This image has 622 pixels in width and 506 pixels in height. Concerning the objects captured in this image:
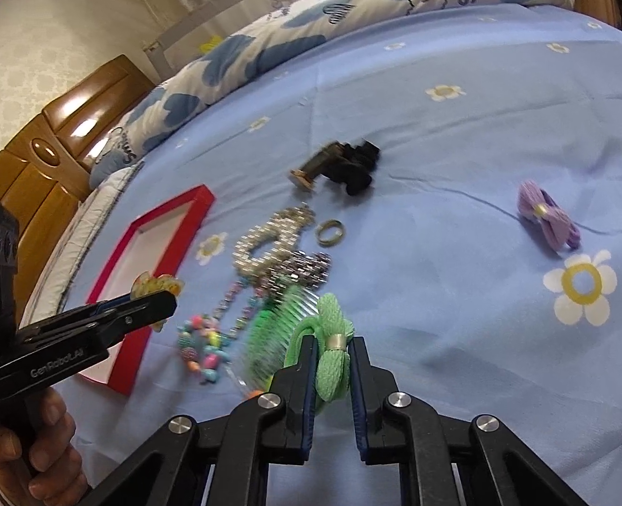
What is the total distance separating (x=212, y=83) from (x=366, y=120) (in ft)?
2.412

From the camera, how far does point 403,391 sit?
5.12 inches

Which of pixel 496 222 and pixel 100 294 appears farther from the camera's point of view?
pixel 100 294

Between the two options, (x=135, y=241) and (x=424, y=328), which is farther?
(x=135, y=241)

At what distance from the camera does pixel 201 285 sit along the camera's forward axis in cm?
27.4

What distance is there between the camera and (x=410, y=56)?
0.430m

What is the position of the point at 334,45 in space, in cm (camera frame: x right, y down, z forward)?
(5.6, -58.8, 67.2)

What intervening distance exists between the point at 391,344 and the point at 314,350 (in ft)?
0.206

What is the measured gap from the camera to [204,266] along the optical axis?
0.291m

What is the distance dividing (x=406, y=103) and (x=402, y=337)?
297mm

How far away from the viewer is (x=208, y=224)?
0.351 meters

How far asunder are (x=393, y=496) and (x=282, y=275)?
161 mm

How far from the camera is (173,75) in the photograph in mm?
1471

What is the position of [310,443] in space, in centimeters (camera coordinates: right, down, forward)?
(-0.1, 4.8, 6.3)

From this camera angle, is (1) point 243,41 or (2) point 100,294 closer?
(2) point 100,294

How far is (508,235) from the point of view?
0.154 meters

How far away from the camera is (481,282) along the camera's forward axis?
14.6cm
